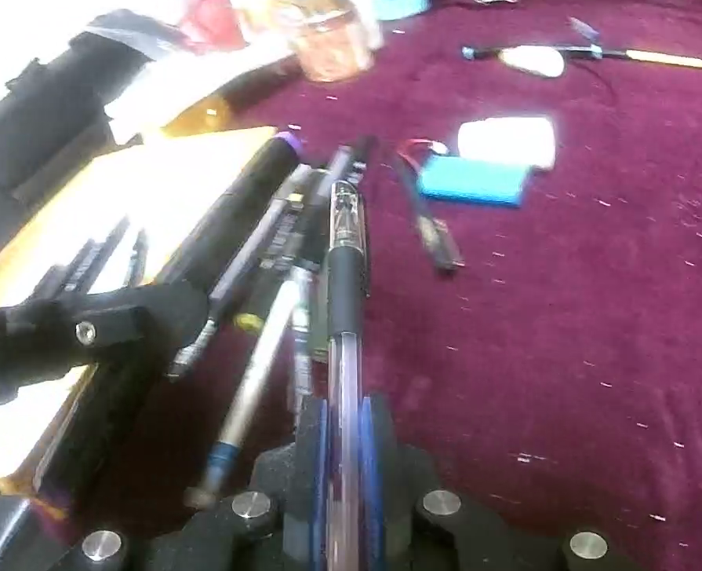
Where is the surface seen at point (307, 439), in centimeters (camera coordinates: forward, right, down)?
(10.1, -0.9, 3.4)

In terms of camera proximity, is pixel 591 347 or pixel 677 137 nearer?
pixel 591 347

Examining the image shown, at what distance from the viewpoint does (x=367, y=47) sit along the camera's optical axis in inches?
19.35

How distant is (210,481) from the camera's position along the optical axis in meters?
0.191

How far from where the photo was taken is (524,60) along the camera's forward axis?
393 millimetres

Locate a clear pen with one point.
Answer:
[345, 386]

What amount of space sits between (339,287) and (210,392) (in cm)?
12.5

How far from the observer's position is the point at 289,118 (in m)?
0.464

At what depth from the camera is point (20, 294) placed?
0.355m

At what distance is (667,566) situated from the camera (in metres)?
0.122

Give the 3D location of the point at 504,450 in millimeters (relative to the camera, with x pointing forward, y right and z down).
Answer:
(178, 62, 65)

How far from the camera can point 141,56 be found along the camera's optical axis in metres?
1.283

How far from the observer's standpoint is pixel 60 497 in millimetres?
118

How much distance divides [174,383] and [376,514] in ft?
0.633

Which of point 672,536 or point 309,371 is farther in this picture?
point 309,371

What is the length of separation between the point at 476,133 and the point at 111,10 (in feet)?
5.586

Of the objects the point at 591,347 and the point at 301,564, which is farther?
the point at 591,347

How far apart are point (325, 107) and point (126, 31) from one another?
1.183 meters
